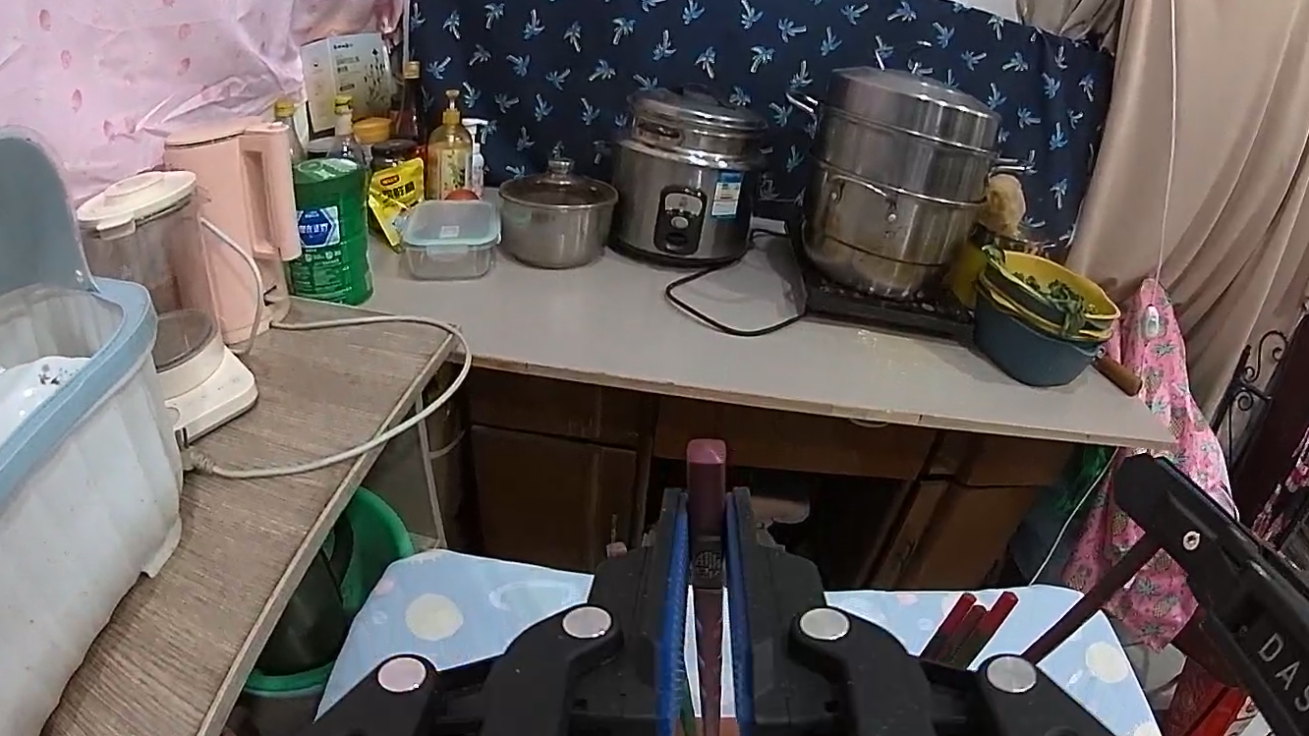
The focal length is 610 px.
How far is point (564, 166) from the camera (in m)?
0.877
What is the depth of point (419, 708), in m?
0.060
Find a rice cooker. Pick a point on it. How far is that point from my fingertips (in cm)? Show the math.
Where the fingertips would meet: pixel (705, 504), depth ≈ 13.1 cm
Rice cooker: pixel (685, 164), depth ≈ 87.6 cm
Ahead = object depth - fingertip depth = 87.6 - 13.1 = 74.5 cm
Right of the fingertips ≈ -3.1 cm
Down from the fingertips ≈ -30.8 cm
Distance = √(ahead² + right² + down²) = √(74.5² + (-3.1)² + (-30.8)²) = 80.7 cm
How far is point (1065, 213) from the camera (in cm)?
104.0
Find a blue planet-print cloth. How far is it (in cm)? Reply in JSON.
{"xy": [450, 608], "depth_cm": 41.8}
